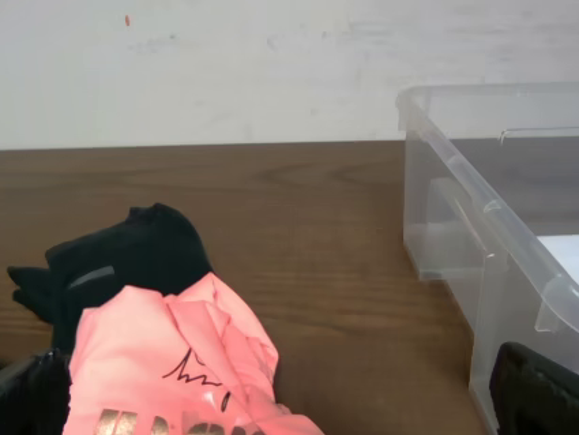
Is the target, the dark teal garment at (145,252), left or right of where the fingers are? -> Left
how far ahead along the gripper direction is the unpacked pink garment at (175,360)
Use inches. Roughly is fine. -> 4 inches
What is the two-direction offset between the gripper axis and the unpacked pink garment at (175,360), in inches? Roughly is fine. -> Left: 2 inches / down: 4 inches
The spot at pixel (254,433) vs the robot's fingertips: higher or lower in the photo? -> Lower
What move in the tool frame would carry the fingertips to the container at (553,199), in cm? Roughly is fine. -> Right: 27 centimetres / down: 10 centimetres / forward: 31 centimetres
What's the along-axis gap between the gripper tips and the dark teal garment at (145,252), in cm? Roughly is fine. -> 24 centimetres
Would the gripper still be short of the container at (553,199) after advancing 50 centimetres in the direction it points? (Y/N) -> N
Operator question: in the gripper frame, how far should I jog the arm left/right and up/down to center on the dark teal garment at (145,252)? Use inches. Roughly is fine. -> Left: 4 inches / down: 5 inches
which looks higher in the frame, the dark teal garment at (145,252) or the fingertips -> The dark teal garment at (145,252)
